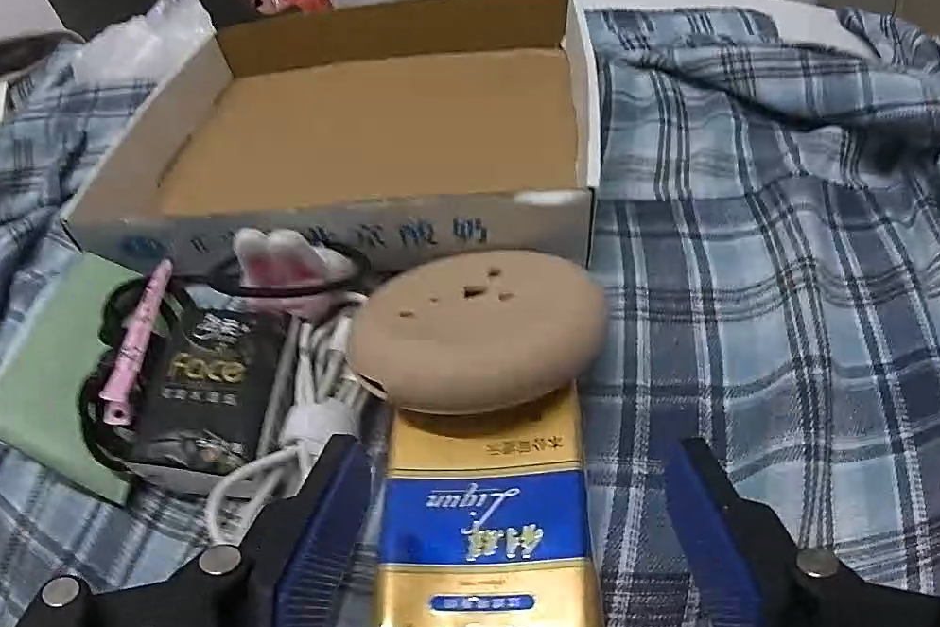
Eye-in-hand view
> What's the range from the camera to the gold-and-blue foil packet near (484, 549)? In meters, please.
0.136
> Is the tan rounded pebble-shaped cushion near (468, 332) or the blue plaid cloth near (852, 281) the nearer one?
tan rounded pebble-shaped cushion
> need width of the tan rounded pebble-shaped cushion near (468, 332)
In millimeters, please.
74
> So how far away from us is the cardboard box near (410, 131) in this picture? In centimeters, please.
28.3
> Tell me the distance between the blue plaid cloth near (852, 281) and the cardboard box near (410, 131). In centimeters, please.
21.7
